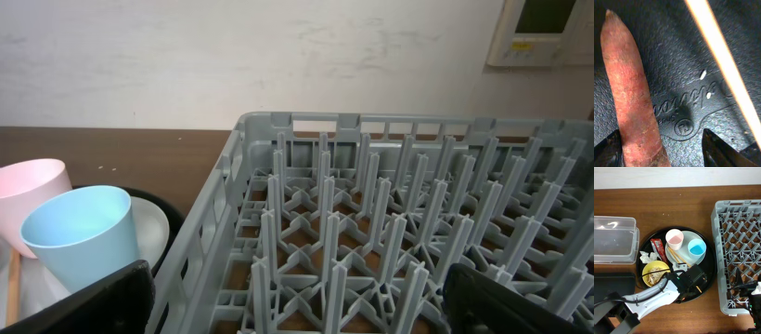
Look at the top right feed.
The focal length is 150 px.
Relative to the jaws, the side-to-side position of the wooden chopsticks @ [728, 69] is 3.4 centimetres to the right.
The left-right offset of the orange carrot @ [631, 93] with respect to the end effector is 1.7 centimetres to the left.
